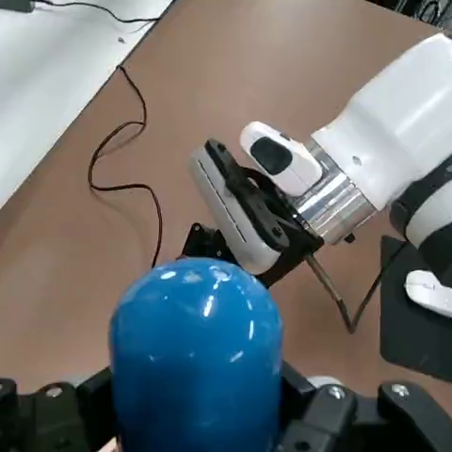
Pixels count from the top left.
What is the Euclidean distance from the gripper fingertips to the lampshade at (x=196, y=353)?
I estimate 2.2in.
